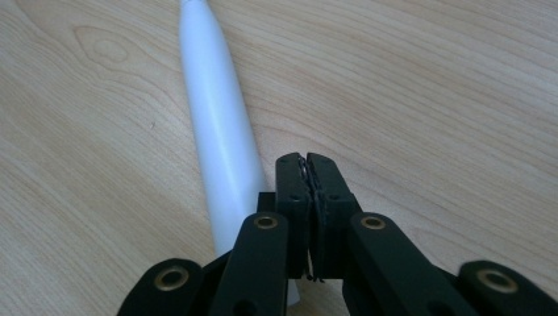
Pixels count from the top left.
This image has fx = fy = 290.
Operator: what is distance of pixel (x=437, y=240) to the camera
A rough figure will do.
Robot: 11 cm.
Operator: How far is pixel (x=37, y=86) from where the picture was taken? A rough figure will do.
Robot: 16 cm.
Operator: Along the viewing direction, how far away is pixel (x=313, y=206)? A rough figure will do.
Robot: 8 cm.
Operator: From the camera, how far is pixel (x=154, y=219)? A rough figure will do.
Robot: 13 cm.
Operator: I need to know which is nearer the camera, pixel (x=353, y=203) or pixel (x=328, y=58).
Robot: Pixel (x=353, y=203).
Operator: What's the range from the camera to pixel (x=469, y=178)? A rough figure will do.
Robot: 12 cm.
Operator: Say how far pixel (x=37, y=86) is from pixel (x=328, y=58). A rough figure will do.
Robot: 16 cm.
